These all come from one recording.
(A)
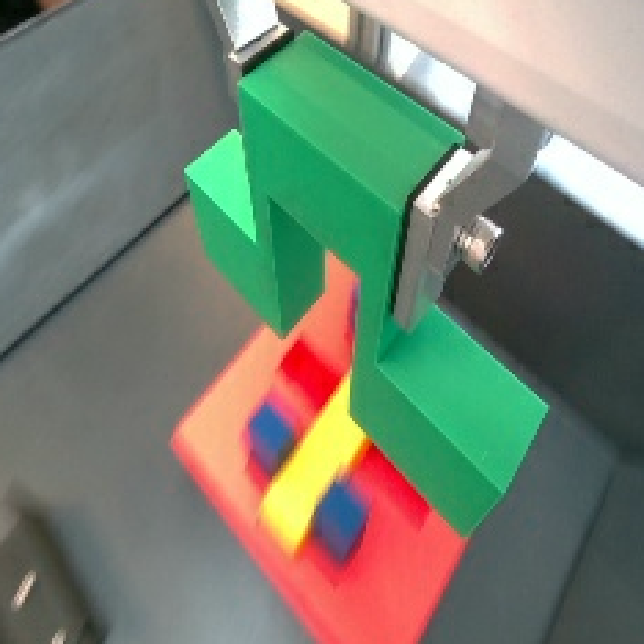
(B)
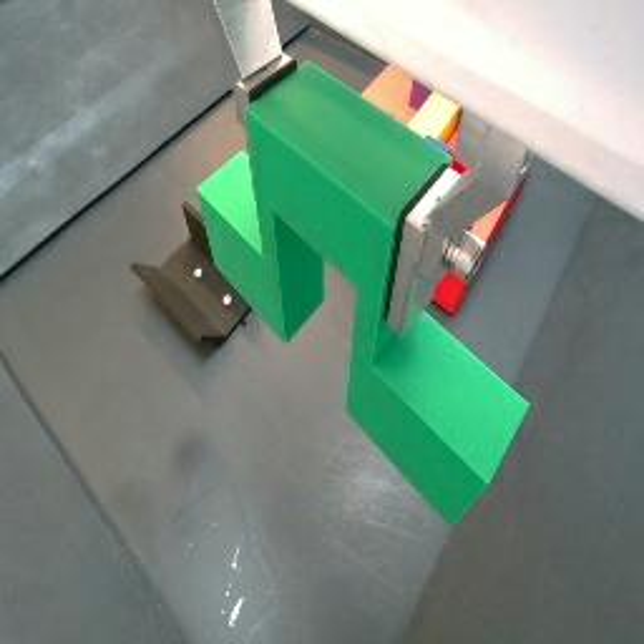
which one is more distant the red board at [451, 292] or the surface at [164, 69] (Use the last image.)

The surface at [164, 69].

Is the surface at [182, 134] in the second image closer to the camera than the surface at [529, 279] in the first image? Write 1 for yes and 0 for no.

0

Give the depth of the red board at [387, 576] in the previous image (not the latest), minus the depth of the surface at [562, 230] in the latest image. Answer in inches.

-7.0 inches.

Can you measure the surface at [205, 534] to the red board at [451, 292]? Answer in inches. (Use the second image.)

12.3 inches.

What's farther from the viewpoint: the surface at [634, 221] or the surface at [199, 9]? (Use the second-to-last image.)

The surface at [199, 9].

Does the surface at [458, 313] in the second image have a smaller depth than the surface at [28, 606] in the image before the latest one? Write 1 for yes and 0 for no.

0

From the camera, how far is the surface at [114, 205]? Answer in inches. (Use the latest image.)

21.5 inches.

